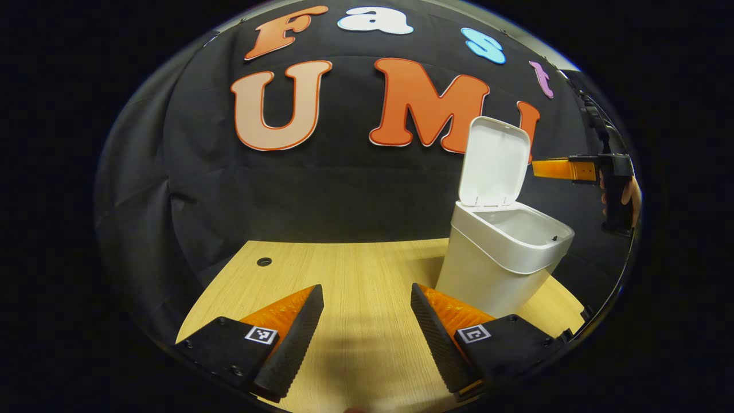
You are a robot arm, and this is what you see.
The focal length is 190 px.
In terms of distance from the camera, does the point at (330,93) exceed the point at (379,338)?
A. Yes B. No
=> A.
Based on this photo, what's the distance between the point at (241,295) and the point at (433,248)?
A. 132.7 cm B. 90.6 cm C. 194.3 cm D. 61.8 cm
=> D.
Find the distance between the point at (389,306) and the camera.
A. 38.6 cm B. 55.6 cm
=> A.
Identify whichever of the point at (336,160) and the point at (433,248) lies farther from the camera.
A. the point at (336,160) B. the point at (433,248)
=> B.
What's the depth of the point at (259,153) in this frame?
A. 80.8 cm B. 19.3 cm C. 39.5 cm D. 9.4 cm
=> C.
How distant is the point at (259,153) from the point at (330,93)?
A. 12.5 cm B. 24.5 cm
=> B.
